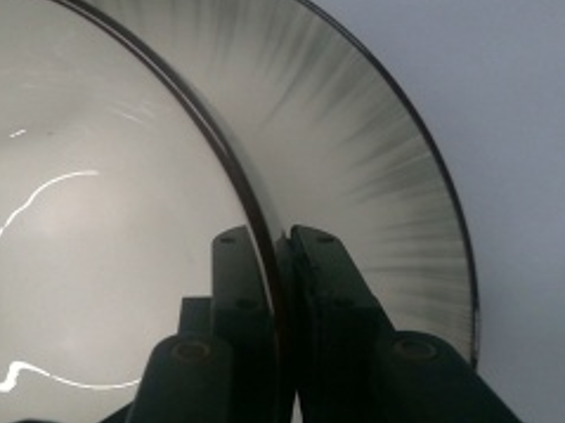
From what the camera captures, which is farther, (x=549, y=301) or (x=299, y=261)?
(x=549, y=301)

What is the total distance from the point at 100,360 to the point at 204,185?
62mm

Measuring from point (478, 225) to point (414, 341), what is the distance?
8.1 centimetres

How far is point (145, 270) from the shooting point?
0.130m

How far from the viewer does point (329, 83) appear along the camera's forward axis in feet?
0.401

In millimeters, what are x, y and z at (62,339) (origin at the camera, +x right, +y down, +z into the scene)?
(-63, 36, 138)

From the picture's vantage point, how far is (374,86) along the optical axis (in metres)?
0.117

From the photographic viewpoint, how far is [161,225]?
12.6cm

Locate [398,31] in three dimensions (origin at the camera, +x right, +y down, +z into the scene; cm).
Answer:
(3.0, -4.7, 14.2)

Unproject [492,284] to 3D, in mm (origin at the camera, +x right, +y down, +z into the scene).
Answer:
(56, 20, 145)

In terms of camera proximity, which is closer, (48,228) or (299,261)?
(299,261)

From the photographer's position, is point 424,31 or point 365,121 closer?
point 365,121

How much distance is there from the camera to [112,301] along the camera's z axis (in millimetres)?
134

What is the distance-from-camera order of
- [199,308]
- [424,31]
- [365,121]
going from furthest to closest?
[424,31], [365,121], [199,308]

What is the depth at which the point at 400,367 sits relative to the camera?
0.066m

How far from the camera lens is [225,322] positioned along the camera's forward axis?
0.240 ft

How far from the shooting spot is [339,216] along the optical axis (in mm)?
133

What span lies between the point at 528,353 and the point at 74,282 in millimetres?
126

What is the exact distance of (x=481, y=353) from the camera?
147mm

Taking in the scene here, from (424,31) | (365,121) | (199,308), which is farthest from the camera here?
(424,31)

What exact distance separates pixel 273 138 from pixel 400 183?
0.112 ft

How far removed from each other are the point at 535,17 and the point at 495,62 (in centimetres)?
1.4

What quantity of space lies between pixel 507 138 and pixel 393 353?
9.3 cm
